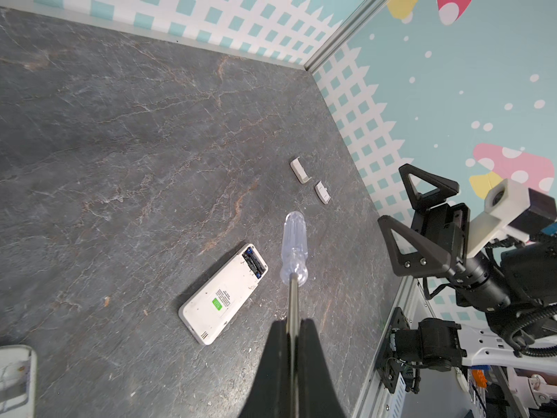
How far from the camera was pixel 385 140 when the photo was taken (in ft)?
2.397

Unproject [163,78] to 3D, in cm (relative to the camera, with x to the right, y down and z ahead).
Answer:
(-18.5, -19.8, 38.6)

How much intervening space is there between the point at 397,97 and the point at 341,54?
0.226m

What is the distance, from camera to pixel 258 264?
1.232 ft

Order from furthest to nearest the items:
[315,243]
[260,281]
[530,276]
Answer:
[315,243]
[260,281]
[530,276]

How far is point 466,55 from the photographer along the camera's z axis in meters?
0.551

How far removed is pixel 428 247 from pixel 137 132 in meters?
0.392

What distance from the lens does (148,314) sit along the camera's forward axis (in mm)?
277

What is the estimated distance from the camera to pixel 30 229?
23.8cm

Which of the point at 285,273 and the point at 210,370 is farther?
the point at 210,370

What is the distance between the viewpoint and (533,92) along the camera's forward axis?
499 millimetres

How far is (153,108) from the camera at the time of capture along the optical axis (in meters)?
0.358

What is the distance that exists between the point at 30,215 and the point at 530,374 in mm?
1734

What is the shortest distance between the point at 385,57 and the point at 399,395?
82.7 centimetres

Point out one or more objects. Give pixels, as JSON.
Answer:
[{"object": "screwdriver", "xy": [293, 249]}]

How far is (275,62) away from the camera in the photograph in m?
0.678

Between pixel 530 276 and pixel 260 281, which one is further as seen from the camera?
pixel 260 281

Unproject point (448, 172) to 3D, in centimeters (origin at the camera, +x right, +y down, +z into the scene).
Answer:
(49.6, -9.8, 65.0)
